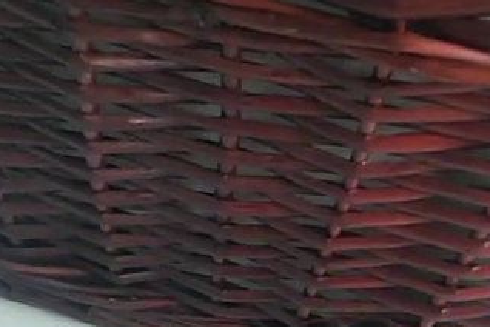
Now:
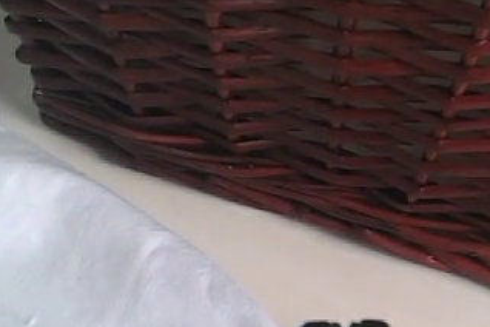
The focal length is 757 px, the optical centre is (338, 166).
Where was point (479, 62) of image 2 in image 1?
[352, 208]
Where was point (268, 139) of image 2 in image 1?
[151, 272]
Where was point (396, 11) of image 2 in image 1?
[273, 160]
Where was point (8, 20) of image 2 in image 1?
out of view
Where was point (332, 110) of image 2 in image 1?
[214, 247]
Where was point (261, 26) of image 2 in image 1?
[143, 168]
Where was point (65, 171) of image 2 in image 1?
out of view
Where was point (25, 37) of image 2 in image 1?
out of view
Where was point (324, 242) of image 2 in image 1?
out of view
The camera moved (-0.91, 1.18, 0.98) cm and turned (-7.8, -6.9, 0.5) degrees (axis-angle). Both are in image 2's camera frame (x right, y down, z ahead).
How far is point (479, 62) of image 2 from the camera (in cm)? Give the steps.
In image 1: (352, 208)
Lens distortion: small
Without the rotation = (352, 208) rotated by (7.8, 6.9, -0.5) degrees = (444, 104)
Parallax in y = 104 - 62 = 42 px
Pixels from centre = 104 - 166 = -62 px
Depth = (focal length · move down - pixels from centre · move ahead) / parallax = (757 · 1.18 - (-62) · 0.98) / 42 = (893.26 - (-60.76)) / 42 = 954.02 / 42 = 22.7 cm
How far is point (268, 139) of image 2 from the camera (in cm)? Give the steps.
In image 1: (151, 272)
Lens distortion: small
Without the rotation = (151, 272) rotated by (7.8, 6.9, -0.5) degrees = (247, 168)
Parallax in y = 168 - 139 = 29 px
Pixels from centre = 168 - 166 = 2 px
Depth = (focal length · move down - pixels from centre · move ahead) / parallax = (757 · 1.18 - 2 · 0.98) / 29 = (893.26 - 1.96) / 29 = 891.3 / 29 = 30.7 cm
